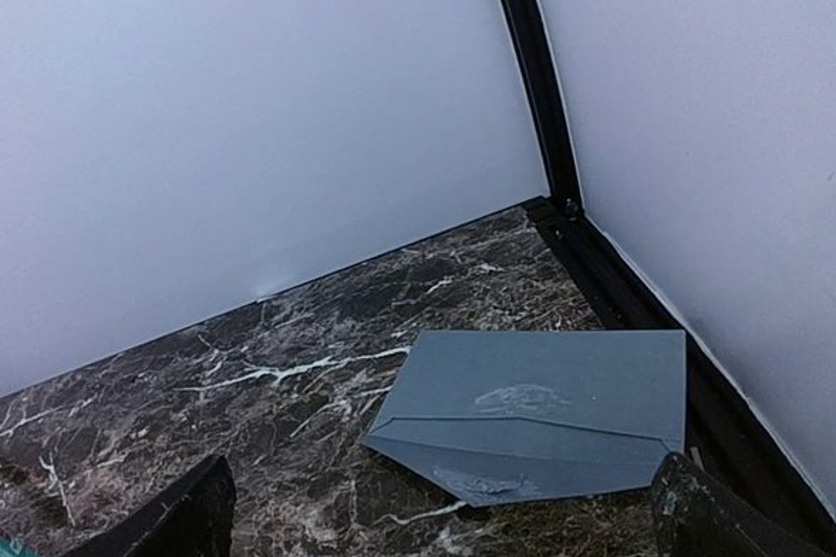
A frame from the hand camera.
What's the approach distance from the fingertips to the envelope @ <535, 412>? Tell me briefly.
Roughly 16.7 cm.
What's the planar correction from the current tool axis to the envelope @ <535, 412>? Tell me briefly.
Go 6.2 cm to the right and 14.9 cm down.
